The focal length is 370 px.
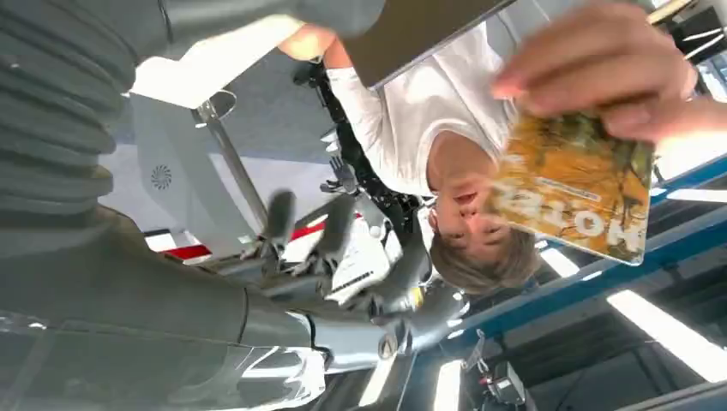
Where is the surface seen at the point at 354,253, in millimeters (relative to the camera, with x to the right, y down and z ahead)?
(-164, 794, 6601)

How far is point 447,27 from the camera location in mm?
219

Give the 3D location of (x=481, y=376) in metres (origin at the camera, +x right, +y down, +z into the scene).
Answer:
(0.665, 0.951, 2.086)

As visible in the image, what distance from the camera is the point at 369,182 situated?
2.068m

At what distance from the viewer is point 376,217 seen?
6.315 feet

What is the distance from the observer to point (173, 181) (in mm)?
1388

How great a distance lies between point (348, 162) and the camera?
2156 mm

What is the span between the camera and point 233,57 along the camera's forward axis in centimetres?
57.5

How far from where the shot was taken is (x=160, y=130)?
1.408 metres

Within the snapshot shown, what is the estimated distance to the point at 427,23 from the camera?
0.223 metres

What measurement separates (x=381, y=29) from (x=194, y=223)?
131.3 centimetres

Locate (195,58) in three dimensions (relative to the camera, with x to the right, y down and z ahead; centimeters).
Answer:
(-24.2, -21.5, 52.8)

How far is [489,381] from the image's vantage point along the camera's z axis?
202.2 cm

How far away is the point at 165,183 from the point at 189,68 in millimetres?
997
